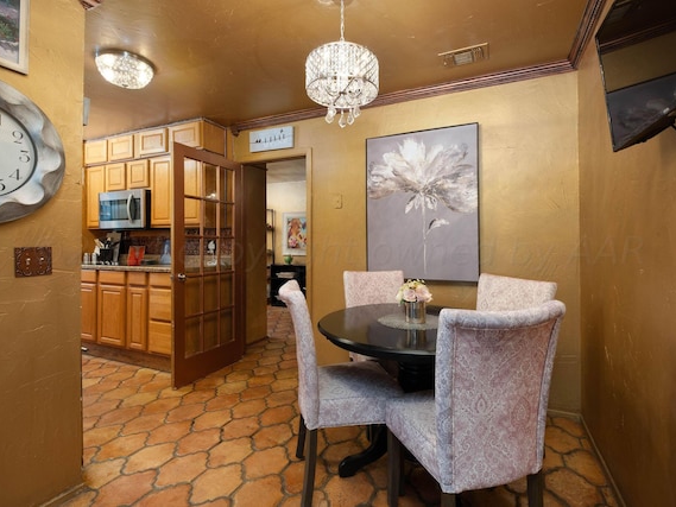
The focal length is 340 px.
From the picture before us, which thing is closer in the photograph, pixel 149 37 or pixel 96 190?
pixel 149 37

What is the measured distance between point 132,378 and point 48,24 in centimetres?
264

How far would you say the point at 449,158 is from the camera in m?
2.58

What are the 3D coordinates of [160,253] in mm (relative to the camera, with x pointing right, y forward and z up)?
(-2030, 3917, 0)

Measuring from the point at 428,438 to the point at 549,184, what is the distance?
77.4 inches

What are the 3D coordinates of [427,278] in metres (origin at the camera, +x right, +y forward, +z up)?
(0.70, 2.66, -0.19)

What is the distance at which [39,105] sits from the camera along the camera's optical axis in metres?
1.44

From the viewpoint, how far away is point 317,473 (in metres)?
1.75

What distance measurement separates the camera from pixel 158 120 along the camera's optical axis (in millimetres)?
3354

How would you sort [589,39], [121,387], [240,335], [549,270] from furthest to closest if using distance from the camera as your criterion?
[240,335] > [121,387] > [549,270] > [589,39]

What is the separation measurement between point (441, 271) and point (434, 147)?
957 mm

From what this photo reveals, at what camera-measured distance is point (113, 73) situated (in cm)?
226

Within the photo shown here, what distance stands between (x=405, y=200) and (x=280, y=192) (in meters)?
4.41

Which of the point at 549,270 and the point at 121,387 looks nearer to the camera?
the point at 549,270

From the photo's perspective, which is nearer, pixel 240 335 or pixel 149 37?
pixel 149 37

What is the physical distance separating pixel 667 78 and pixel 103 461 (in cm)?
283

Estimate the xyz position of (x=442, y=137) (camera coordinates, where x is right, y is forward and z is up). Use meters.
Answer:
(0.80, 2.60, 0.89)

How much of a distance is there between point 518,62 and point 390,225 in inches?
55.4

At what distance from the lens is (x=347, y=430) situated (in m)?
2.19

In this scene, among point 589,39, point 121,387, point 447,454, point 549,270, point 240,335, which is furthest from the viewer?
point 240,335

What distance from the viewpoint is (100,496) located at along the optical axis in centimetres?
157

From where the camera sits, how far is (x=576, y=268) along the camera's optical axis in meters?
2.29

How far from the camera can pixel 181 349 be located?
2763 millimetres
